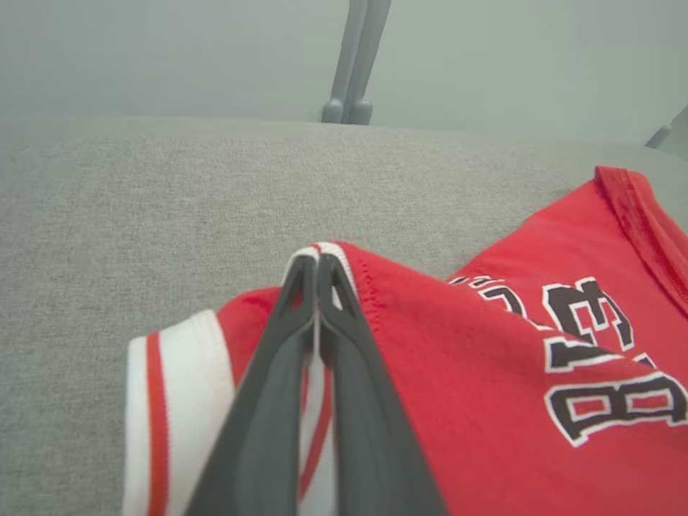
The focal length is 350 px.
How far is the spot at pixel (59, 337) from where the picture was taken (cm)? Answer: I'd say 13.8 cm.
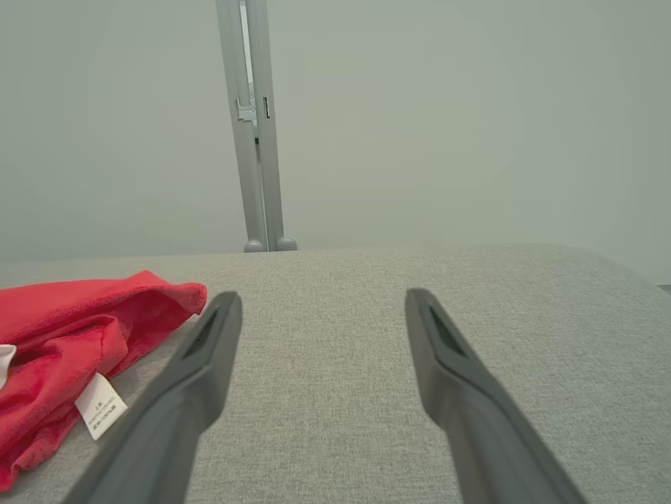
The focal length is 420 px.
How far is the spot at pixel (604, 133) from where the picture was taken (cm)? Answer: I'd say 74.8 cm.
